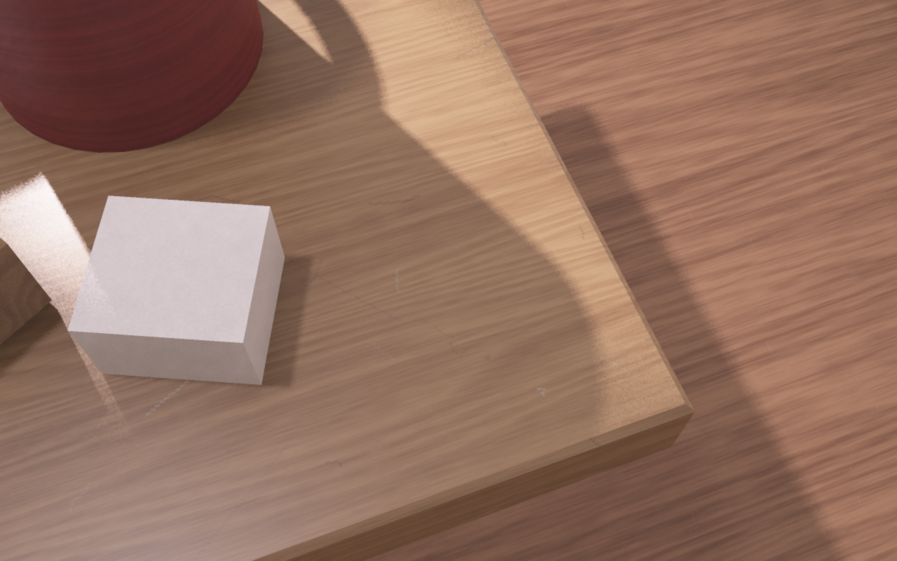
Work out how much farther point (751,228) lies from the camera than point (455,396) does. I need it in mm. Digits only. 782
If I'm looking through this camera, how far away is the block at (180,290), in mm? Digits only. 202
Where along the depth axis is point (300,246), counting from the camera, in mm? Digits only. 235
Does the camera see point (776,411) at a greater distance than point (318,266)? Yes
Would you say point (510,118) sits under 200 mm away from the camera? No
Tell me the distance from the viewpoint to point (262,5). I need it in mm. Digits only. 276
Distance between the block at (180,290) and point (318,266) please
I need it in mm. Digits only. 40
